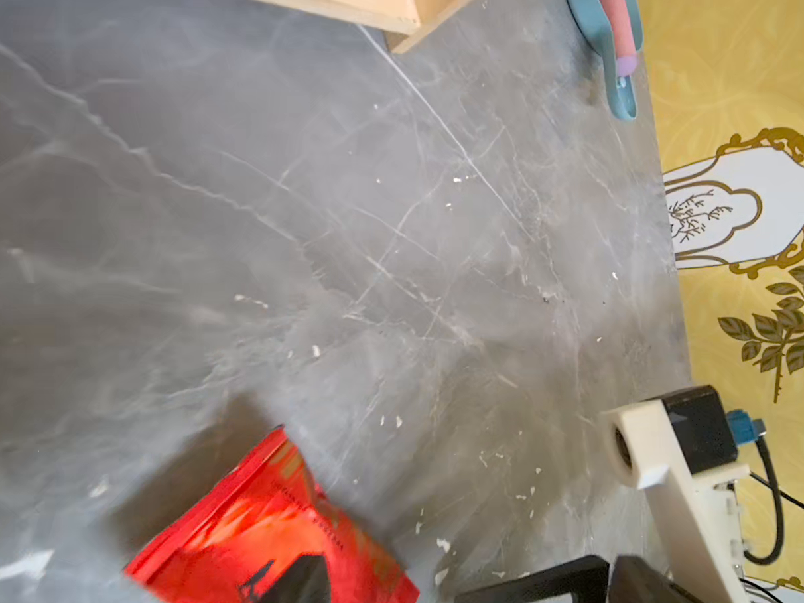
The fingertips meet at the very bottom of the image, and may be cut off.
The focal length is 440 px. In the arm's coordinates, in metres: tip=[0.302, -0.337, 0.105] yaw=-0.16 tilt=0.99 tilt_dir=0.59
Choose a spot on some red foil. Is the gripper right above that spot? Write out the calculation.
Red foil: pixel (263, 542)
Going straight down, the gripper lands at: (275, 511)
Error right in the picture ≈ -0.004 m
Error up in the picture ≈ -0.009 m
Picture right, in the arm's axes = (cos(yaw), sin(yaw)) = (cos(-0.16), sin(-0.16)) = (0.987, -0.159)
Picture up, in the arm's axes = (-sin(yaw), cos(yaw)) = (0.159, 0.987)
Move = error right × picture right + error up × picture up = -0.004 × (0.987, -0.159) + (-0.009) × (0.159, 0.987) = (-0.005, -0.008) m
New position = tip + move = (0.302, -0.337) + (-0.005, -0.008) = (0.297, -0.345) m
Distance to move = √((-0.005)² + (-0.008)²) = 0.009 m
Lined up (within 0.02 m)? 0.009 < 0.02, so yes
